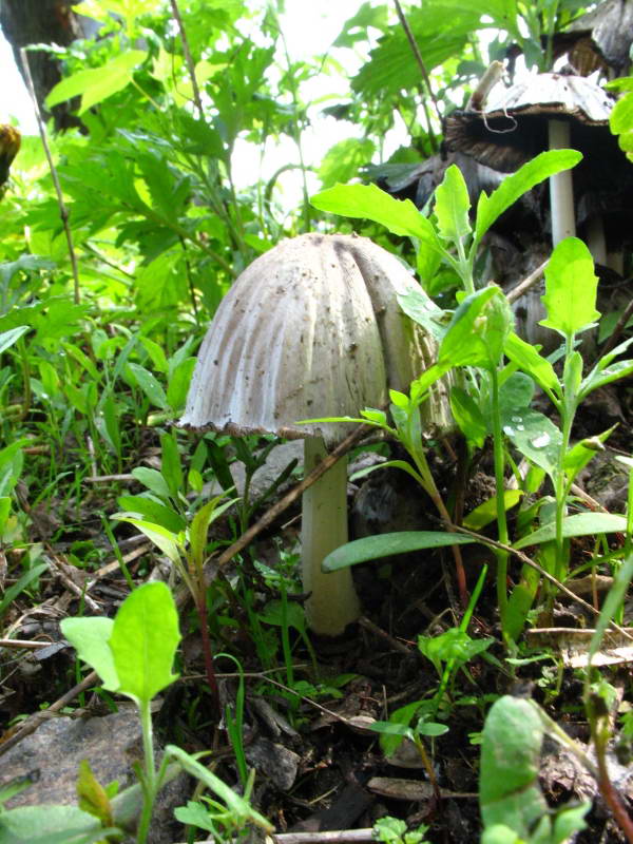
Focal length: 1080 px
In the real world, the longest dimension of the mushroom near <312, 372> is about 10.1 centimetres.
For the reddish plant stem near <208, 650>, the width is 0.2 centimetres.
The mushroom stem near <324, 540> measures 1.2 centimetres across.
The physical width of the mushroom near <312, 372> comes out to 6.4 centimetres.
